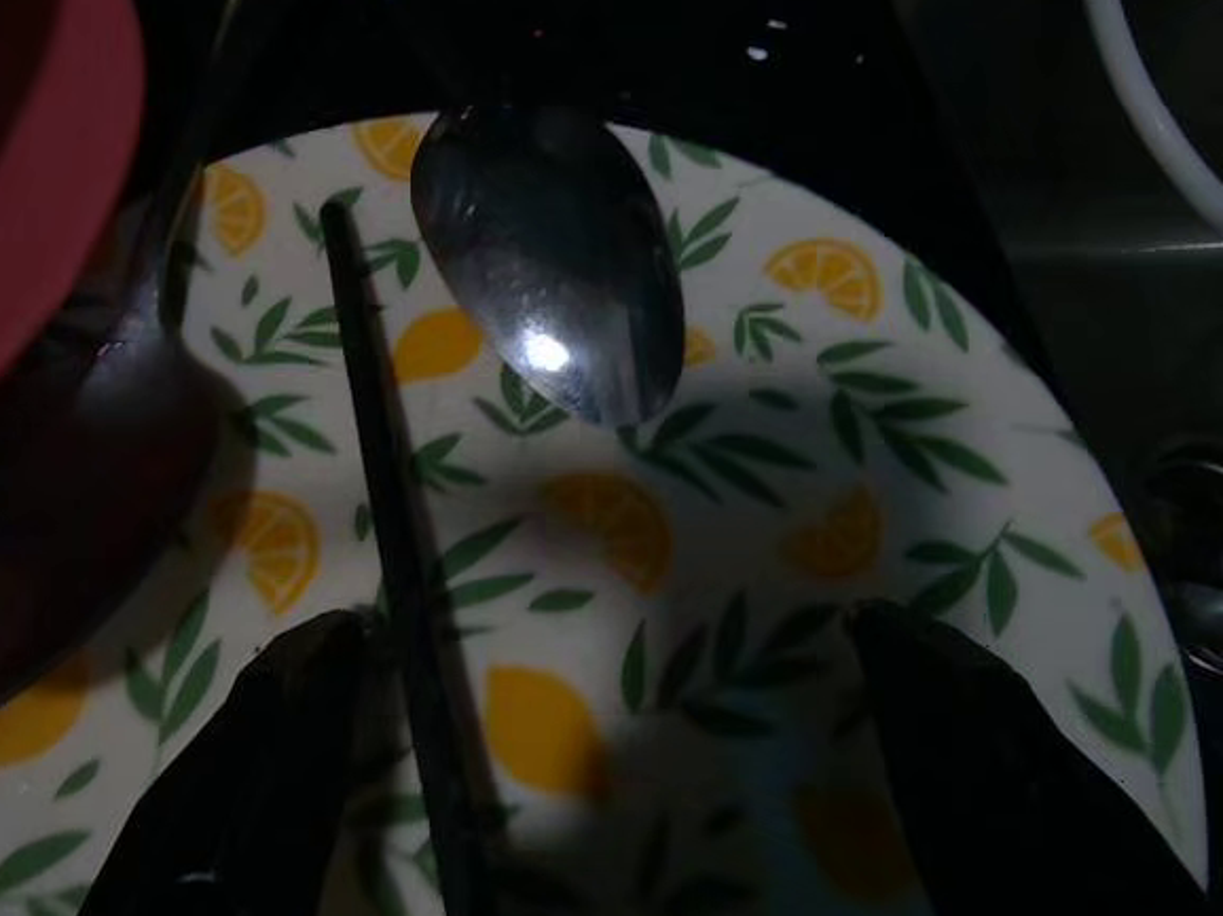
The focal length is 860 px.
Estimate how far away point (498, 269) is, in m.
0.137
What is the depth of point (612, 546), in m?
0.122
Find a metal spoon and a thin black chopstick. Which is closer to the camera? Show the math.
Metal spoon: at (546, 257), depth ≈ 13.6 cm
Thin black chopstick: at (422, 673), depth ≈ 10.2 cm
Depths: 10.2 < 13.6
Closer: thin black chopstick
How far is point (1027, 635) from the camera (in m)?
0.119
